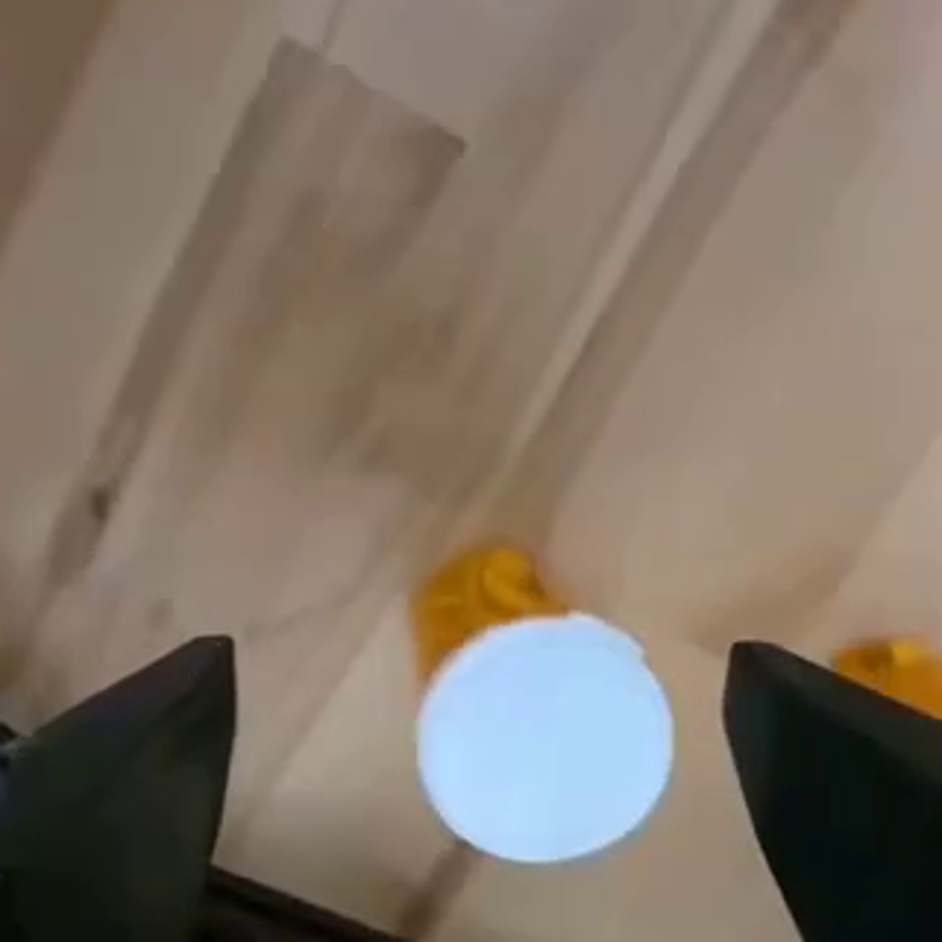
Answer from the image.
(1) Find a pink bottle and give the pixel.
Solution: I can't find the pink bottle in this picture.
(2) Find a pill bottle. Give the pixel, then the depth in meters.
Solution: (541,723), 0.18 m
